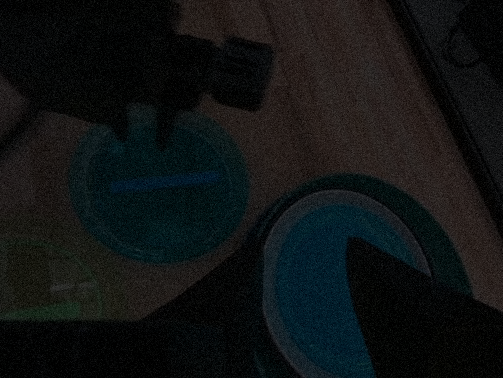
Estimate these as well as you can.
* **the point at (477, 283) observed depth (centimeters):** 40.0
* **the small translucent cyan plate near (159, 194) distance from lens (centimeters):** 32.1
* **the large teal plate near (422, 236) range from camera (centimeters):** 34.9
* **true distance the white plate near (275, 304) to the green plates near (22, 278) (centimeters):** 19.4
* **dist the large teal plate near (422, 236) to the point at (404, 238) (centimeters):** 2.7
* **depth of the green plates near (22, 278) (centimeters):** 26.6
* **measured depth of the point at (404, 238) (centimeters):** 34.0
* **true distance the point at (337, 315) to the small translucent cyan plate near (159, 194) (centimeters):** 19.8
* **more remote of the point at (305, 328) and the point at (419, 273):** point at (305, 328)
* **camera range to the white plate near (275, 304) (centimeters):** 27.8
